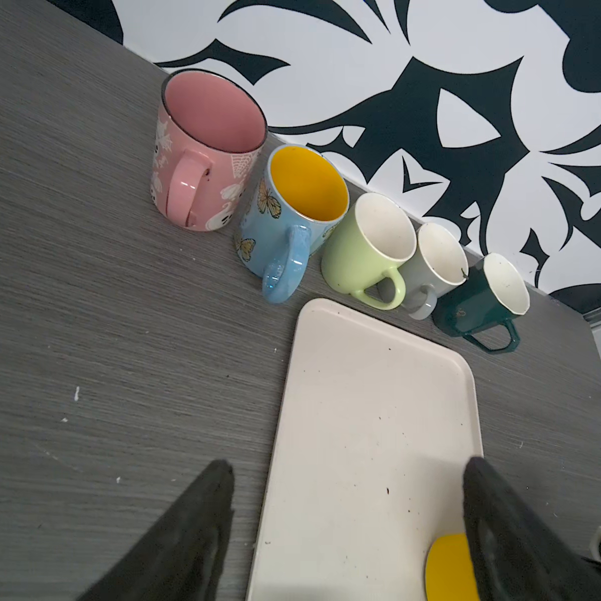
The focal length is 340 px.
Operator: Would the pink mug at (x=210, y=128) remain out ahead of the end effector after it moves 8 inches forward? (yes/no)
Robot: Yes
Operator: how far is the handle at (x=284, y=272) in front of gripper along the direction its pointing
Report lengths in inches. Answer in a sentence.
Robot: To be level with the handle at (x=284, y=272), the gripper must still advance 8 inches.
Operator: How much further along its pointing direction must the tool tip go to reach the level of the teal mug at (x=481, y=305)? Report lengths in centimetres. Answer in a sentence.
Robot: In the pointing direction, the distance still to close between the jaws and the teal mug at (x=481, y=305) is 31 centimetres.
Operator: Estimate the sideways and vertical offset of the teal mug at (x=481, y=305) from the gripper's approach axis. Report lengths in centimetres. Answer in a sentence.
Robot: In gripper coordinates, pointing the fingers straight at the teal mug at (x=481, y=305) calls for a shift of 18 centimetres to the right and 12 centimetres down.
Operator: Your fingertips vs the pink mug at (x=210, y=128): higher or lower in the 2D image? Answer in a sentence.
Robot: In the 2D image, the fingertips appear lower than the pink mug at (x=210, y=128).
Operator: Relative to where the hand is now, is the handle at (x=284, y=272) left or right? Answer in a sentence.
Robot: Measured against the claw, the handle at (x=284, y=272) lies left.
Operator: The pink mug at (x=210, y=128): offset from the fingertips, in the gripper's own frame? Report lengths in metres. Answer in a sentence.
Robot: In the end effector's own frame, reaching the pink mug at (x=210, y=128) takes a move of 0.13 metres to the left, 0.07 metres up and 0.30 metres forward.
